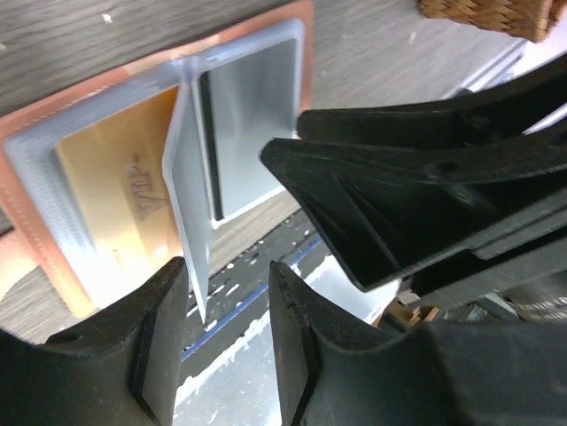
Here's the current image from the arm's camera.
the woven basket at pixel (521,22) L/R	Right
